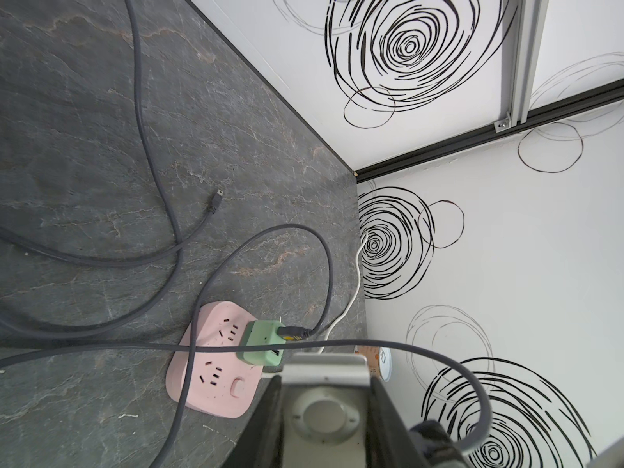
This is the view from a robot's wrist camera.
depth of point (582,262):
0.505 m
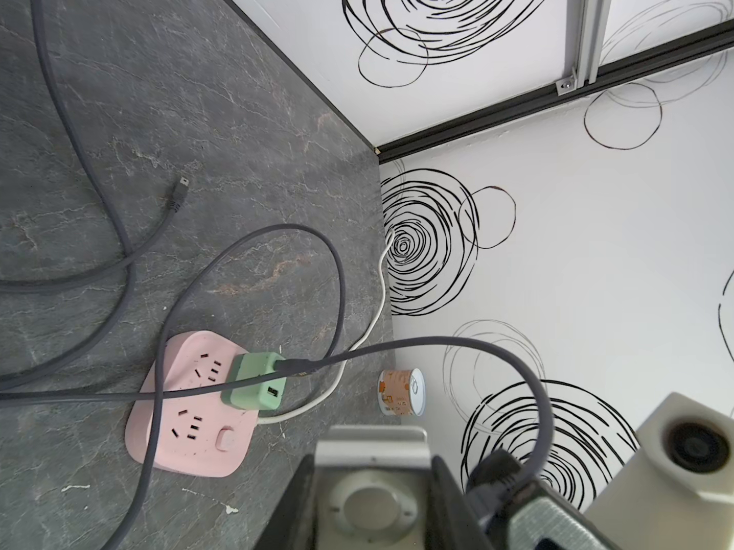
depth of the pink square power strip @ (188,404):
0.264 m
